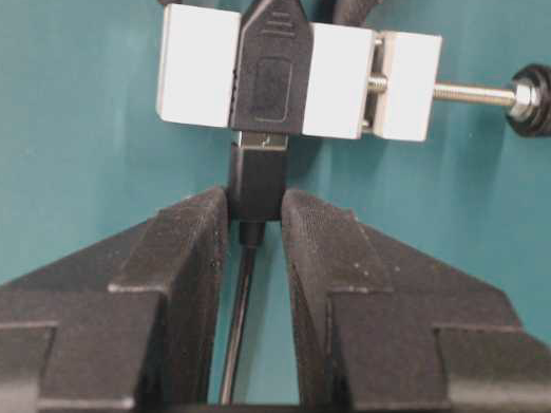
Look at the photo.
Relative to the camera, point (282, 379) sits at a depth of 7.1 inches.
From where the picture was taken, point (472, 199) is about 7.1 inches away.
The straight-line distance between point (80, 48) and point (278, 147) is 2.0 inches.
